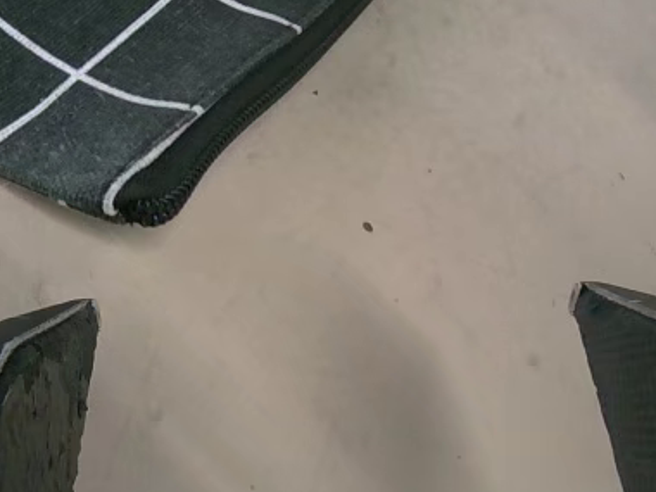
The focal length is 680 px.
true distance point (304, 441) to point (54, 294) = 0.051m
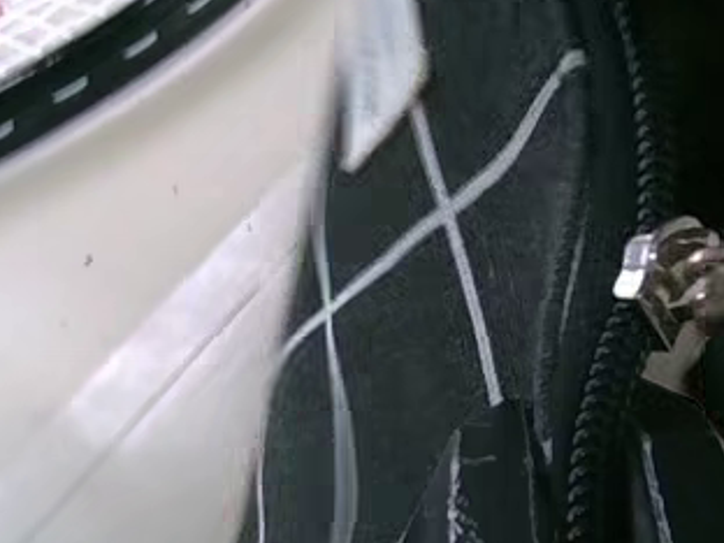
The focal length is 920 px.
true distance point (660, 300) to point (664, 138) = 0.018m
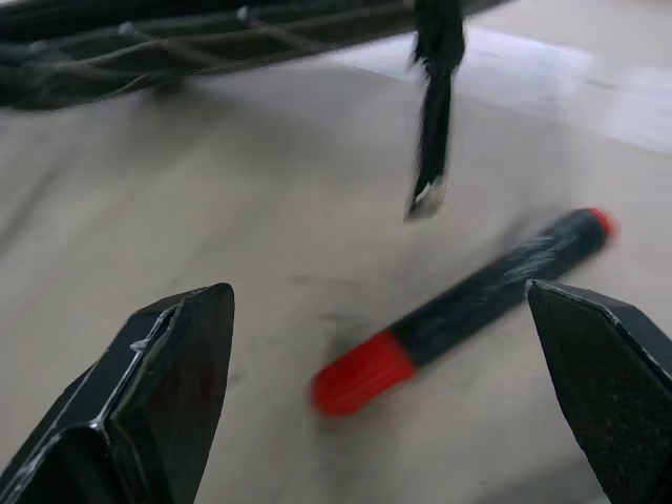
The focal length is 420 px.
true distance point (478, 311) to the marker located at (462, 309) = 0.005m
